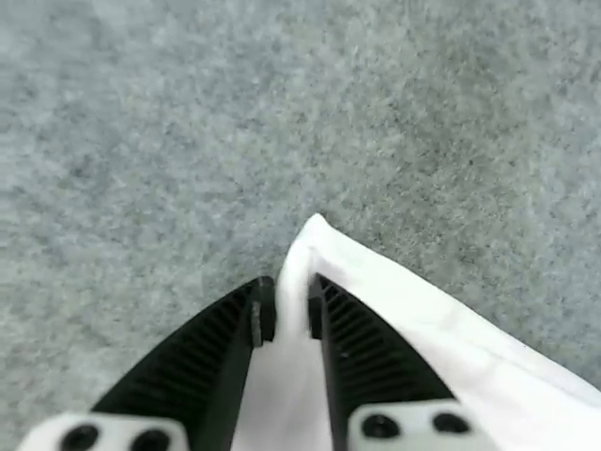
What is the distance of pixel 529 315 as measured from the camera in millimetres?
166

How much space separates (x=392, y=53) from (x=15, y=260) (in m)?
0.133

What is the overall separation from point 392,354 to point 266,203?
2.58 inches

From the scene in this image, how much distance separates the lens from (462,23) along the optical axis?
14.2 centimetres

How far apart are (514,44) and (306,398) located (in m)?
0.139

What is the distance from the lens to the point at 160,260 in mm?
138

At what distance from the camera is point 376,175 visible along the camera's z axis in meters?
0.146

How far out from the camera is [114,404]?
8.2 centimetres

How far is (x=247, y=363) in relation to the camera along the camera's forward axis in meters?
0.115

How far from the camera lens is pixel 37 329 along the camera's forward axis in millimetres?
132

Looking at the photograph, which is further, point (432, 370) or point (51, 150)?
point (51, 150)

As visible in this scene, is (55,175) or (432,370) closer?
(432,370)

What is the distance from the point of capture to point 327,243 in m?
0.146

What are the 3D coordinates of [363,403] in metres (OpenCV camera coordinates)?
(0.014, 0.035, 0.082)

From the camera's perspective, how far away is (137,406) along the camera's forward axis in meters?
0.082

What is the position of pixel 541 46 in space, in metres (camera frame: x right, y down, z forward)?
(0.088, -0.060, 0.149)

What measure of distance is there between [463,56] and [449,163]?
0.036 m

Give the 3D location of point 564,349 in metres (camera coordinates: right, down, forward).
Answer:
(0.110, 0.051, 0.170)

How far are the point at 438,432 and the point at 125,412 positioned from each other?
0.185 ft

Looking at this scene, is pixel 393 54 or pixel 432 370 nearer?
pixel 432 370

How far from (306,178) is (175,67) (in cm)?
5.3
